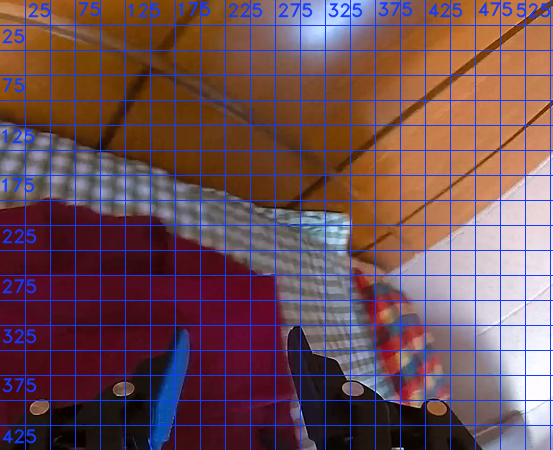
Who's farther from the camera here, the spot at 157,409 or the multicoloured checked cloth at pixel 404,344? multicoloured checked cloth at pixel 404,344
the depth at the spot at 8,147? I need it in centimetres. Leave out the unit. 20.4
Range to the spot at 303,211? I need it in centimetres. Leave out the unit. 61.1
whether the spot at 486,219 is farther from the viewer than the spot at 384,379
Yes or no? Yes
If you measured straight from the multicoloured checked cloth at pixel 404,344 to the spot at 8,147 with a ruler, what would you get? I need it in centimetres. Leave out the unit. 78.2
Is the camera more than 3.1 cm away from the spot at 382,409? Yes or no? Yes
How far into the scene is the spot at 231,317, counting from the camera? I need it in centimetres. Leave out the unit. 27.7
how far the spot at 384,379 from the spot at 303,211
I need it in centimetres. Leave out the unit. 38.9
